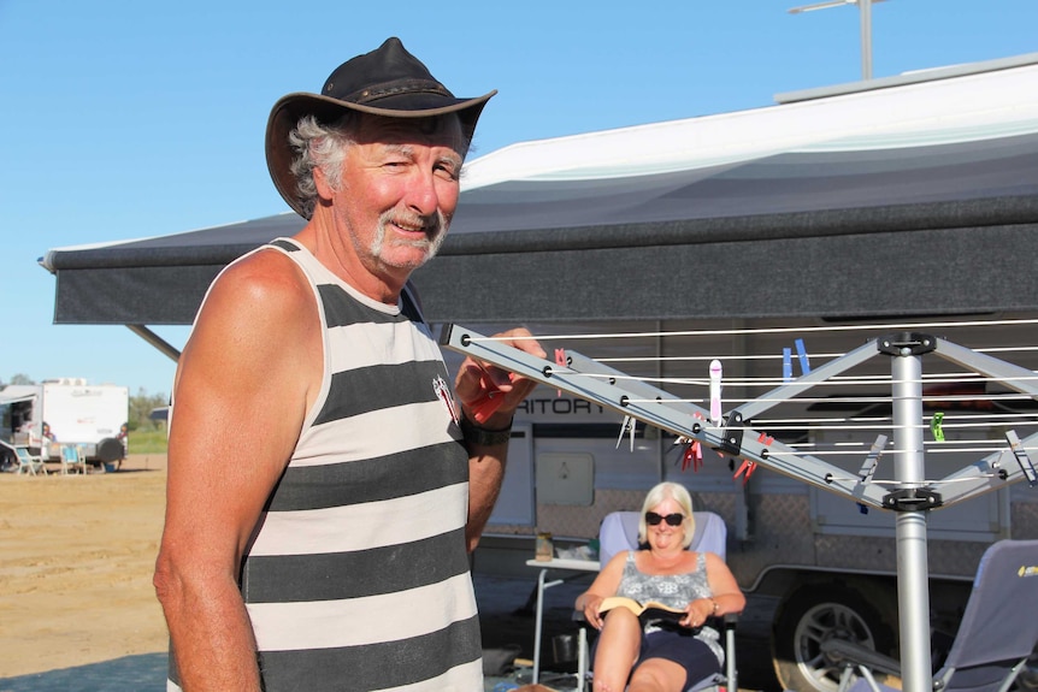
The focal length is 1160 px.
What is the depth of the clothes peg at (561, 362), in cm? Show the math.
Opposite edges: (558, 348), (561, 396)
Physical size ~ 8.6 cm
Size in pixels = sqrt((561 - 558)**2 + (396 - 348)**2) = 48 px
Depth = focal length * physical size / size in pixels = 1160 * 8.6 / 48 = 207.8 cm
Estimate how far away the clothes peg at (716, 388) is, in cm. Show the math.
Opposite edges: (715, 358), (716, 426)
Physical size ~ 11.5 cm
Size in pixels = sqrt((716 - 715)**2 + (426 - 358)**2) = 68 px
Depth = focal length * physical size / size in pixels = 1160 * 11.5 / 68 = 196.2 cm
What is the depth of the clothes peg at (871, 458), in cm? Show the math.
Opposite edges: (882, 434), (862, 481)
Physical size ~ 9.6 cm
Size in pixels = sqrt((882 - 862)**2 + (481 - 434)**2) = 51 px
Depth = focal length * physical size / size in pixels = 1160 * 9.6 / 51 = 218.4 cm
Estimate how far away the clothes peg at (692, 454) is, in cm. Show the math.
Opposite edges: (694, 440), (694, 471)
Physical size ~ 5.8 cm
Size in pixels = 471 - 440 = 31 px
Depth = focal length * physical size / size in pixels = 1160 * 5.8 / 31 = 217.0 cm
